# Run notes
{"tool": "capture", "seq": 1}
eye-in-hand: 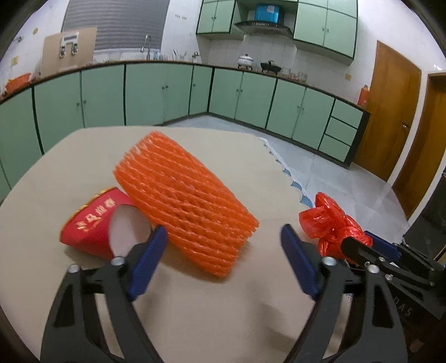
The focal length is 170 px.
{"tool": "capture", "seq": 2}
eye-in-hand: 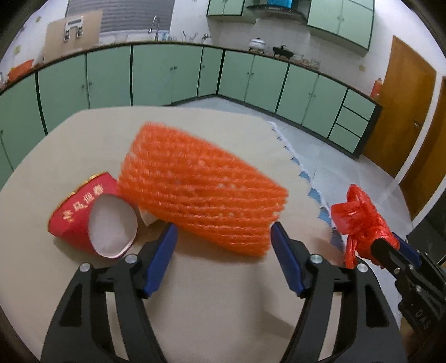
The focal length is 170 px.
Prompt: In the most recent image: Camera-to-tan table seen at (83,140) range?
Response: 9.2 inches.

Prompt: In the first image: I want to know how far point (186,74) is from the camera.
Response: 68.3 inches.

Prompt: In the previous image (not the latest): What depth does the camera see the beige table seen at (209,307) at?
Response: 4.4 inches.

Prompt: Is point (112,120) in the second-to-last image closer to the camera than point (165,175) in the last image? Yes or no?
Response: No.

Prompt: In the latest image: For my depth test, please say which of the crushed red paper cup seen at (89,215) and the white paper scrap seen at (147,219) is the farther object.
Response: The white paper scrap.

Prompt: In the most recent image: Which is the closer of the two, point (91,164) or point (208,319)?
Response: Point (208,319).

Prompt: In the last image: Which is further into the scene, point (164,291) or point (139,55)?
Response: Point (139,55).

